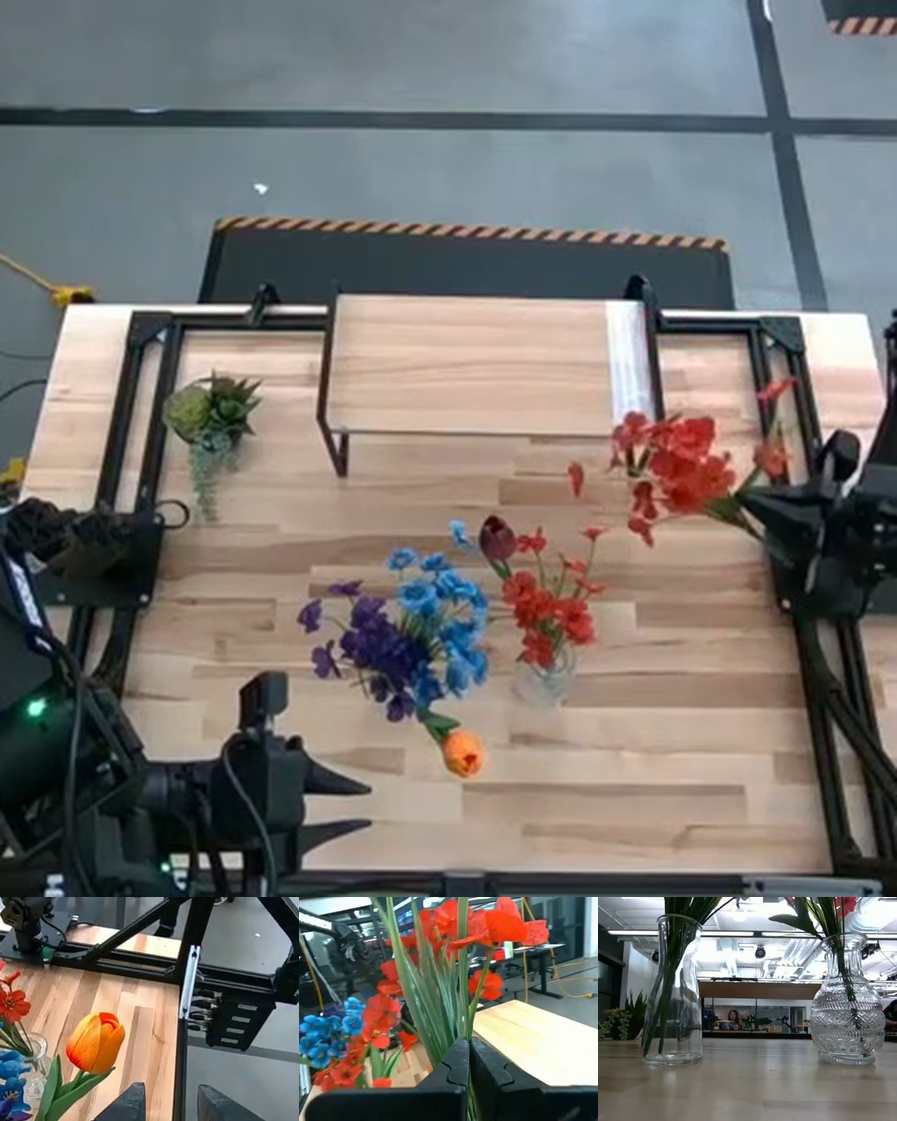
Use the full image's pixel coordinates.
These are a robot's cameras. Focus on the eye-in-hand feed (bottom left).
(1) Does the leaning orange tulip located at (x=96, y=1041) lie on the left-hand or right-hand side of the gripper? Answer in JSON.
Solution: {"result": "left"}
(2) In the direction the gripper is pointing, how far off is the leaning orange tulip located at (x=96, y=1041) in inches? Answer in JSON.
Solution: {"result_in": 3.3}
